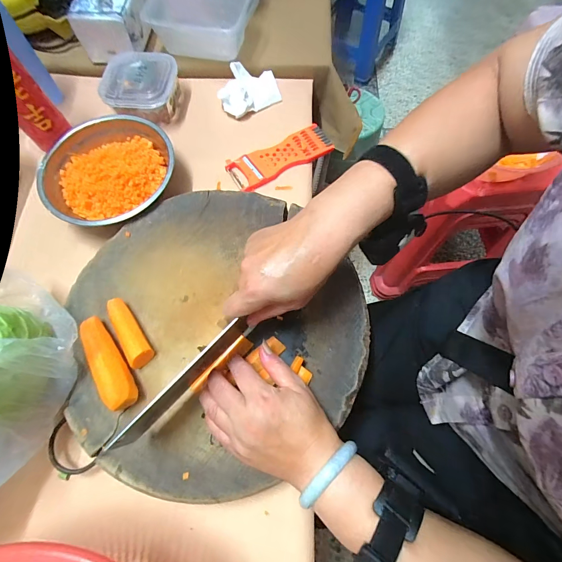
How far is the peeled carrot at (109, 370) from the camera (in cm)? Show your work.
Edges: (88, 318), (124, 409)
Real size ~ 10.6 cm
Size in pixels = sqrt((124 - 88)**2 + (409 - 318)**2) = 98 px
Focal length ~ 320 px
Distance from the camera = focal length * real size / size in pixels = 320 * 10.6 / 98 = 34.6 cm
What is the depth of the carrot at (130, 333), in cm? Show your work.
Edges: (112, 299), (145, 365)
Real size ~ 8.5 cm
Size in pixels = sqrt((145 - 112)**2 + (365 - 299)**2) = 74 px
Distance from the camera = focal length * real size / size in pixels = 320 * 8.5 / 74 = 36.8 cm
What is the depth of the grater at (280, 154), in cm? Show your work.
Edges: (233, 179), (326, 137)
Real size ~ 16.3 cm
Size in pixels = sqrt((326 - 233)**2 + (179 - 137)**2) = 102 px
Distance from the camera = focal length * real size / size in pixels = 320 * 16.3 / 102 = 51.1 cm
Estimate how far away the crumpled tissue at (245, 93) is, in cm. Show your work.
Edges: (218, 97), (274, 77)
Real size ~ 10.2 cm
Size in pixels = sqrt((274 - 218)**2 + (97 - 77)**2) = 59 px
Distance from the camera = focal length * real size / size in pixels = 320 * 10.2 / 59 = 55.3 cm
